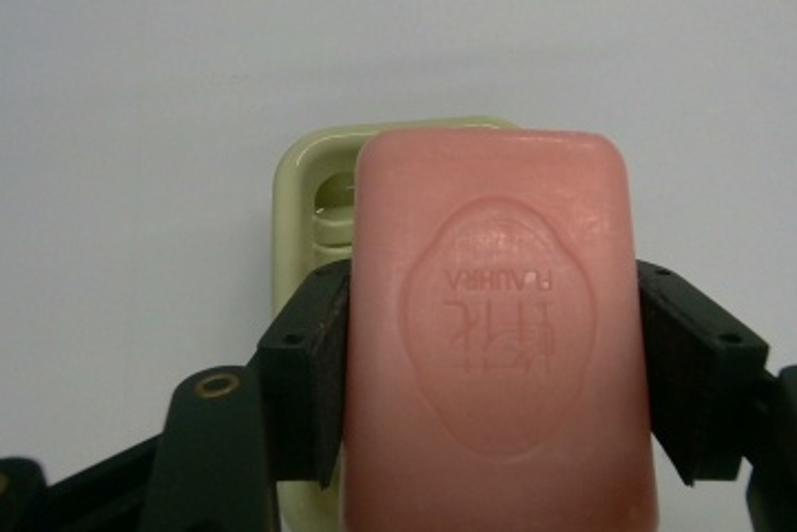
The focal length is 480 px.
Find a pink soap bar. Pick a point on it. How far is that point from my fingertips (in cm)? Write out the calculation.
Where the fingertips would meet: pixel (477, 298), depth ≈ 11.4 cm
Pink soap bar: pixel (499, 433), depth ≈ 7.6 cm
Forward = object depth − fingertip depth = 7.6 − 11.4 = -3.8 cm
Right of the fingertips ≈ 0.0 cm
Down from the fingertips ≈ 1.9 cm
Total distance = √(forward² + right² + down²) = √((-3.8)² + 0.0² + 1.9²) = 4.2 cm
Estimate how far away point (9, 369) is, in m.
0.152
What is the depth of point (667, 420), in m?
0.079
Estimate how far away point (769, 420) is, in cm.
6.6
